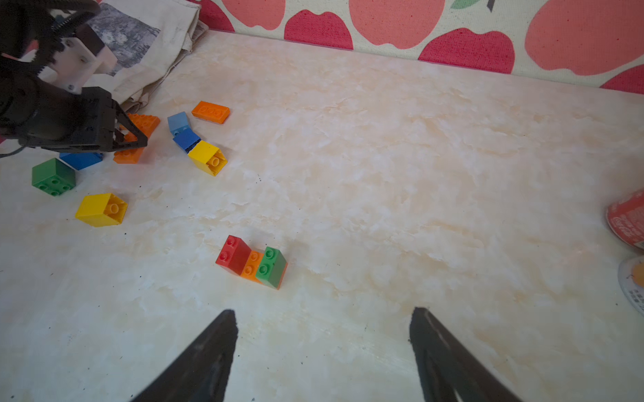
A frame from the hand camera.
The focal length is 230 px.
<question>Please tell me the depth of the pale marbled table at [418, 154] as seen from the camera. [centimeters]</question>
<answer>37.0 cm.</answer>
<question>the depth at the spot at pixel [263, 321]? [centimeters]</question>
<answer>26.6 cm.</answer>
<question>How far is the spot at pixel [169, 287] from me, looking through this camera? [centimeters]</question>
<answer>29.0 cm.</answer>
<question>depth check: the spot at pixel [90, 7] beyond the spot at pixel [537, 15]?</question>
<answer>No.</answer>
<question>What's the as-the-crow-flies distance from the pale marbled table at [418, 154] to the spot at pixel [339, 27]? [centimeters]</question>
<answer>36.3 cm.</answer>
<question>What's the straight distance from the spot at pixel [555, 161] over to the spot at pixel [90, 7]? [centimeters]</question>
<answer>60.4 cm.</answer>
